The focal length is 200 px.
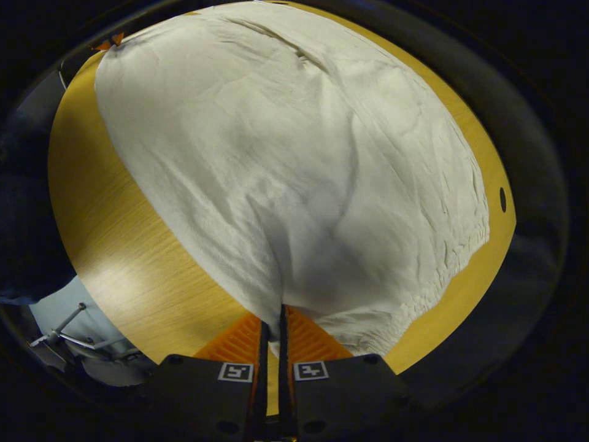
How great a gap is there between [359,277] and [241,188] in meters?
0.117

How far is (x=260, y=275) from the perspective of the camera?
13.2 centimetres

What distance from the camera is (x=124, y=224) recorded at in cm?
12.3

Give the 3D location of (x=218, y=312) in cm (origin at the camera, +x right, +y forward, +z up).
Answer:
(-6.2, 14.1, -8.8)

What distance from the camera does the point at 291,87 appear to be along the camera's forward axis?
5.49 inches

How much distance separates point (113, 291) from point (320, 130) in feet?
0.847

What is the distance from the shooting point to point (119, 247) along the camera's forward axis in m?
0.123

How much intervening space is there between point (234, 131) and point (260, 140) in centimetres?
2.2

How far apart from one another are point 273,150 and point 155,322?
0.682ft

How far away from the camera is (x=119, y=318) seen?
0.399 ft

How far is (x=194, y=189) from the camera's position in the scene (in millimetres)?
125

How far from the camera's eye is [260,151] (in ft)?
0.430

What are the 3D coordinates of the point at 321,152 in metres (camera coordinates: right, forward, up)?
(0.021, 0.138, 0.058)

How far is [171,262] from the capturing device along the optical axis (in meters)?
0.133

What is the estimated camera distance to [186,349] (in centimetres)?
13.8

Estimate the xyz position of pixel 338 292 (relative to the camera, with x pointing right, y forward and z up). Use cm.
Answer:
(3.6, 14.3, -6.3)

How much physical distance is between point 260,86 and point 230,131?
64 millimetres

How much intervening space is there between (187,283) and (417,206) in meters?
0.214
